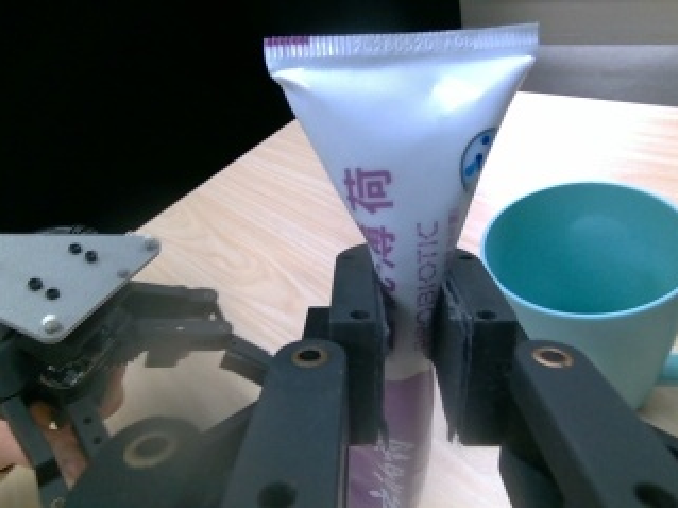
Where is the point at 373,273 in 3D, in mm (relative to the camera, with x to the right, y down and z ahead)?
(7, 4, 92)

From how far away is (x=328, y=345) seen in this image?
73mm

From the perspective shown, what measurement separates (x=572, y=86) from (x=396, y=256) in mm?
1830

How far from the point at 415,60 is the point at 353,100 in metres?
0.01

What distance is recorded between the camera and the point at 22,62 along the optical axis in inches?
30.44

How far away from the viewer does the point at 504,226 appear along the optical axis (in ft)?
0.75

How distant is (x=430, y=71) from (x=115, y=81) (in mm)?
948

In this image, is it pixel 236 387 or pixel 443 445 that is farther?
pixel 236 387

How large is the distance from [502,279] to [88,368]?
0.20 m

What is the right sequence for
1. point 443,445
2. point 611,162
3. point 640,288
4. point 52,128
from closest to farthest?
point 640,288 < point 443,445 < point 611,162 < point 52,128

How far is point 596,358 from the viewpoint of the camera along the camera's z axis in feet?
0.61

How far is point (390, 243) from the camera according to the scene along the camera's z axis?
0.08 m

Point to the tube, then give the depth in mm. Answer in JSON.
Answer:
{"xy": [413, 168], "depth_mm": 71}

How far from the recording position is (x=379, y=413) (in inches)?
3.18

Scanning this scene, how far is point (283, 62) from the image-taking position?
0.07 meters

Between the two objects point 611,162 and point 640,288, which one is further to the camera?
point 611,162

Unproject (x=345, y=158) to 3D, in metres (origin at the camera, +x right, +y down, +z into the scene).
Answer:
(0.001, -0.015, 0.071)

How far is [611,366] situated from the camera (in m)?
0.19
